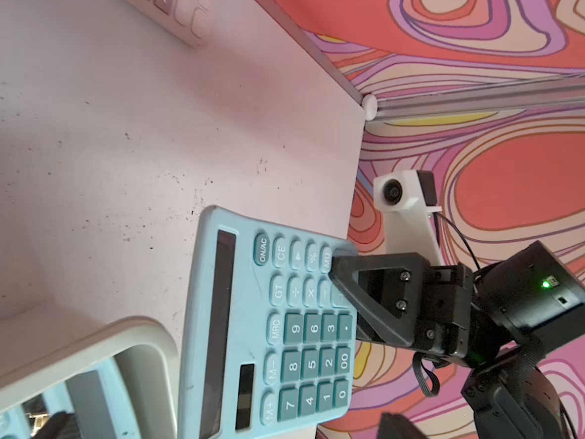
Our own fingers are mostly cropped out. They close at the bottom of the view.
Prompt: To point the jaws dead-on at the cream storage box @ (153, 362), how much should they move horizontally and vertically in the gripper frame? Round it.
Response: 6cm left; 6cm down.

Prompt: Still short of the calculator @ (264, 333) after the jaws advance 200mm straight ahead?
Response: No.

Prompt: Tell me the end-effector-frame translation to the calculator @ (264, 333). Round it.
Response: 1cm right; 4cm down; 9cm forward.

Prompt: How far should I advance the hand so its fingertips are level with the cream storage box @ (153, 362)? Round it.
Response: 9cm.

